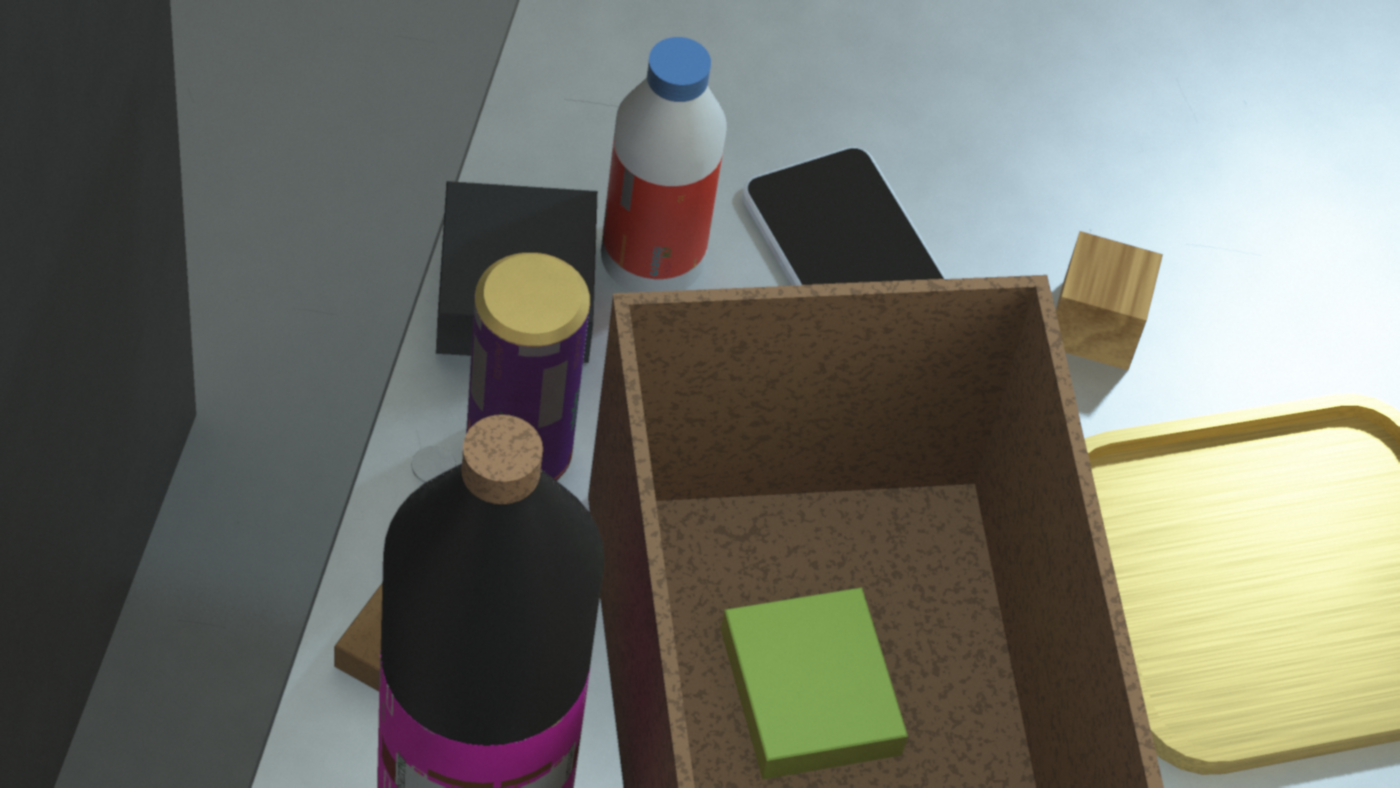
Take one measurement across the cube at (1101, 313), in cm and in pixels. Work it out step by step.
Actual size ≈ 6.2 cm
Edges: (1089, 358), (1121, 242)
Size in the image = √((1121 - 1089)² + (358 - 242)²) = 120 px
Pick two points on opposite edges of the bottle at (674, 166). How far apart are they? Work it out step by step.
Actual size ≈ 5.4 cm
Edges: (611, 157), (719, 173)
Size in the image = √((719 - 611)² + (173 - 157)²) = 109 px
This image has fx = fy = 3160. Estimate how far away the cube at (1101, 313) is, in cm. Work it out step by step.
Depth = focal length × actual size / size in the image = 3160 × 6.2 / 120 = 163.3 cm
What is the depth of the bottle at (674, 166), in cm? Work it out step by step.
Depth = focal length × actual size / size in the image = 3160 × 5.4 / 109 = 156.6 cm
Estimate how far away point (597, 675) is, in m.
1.50
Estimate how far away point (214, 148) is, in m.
2.66
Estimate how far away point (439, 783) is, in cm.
132.9
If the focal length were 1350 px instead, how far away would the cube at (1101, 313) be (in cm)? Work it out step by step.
Depth = focal length × actual size / size in the image = 1350 × 6.2 / 120 = 69.8 cm
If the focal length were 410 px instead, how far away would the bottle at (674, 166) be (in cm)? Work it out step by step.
Depth = focal length × actual size / size in the image = 410 × 5.4 / 109 = 20.3 cm
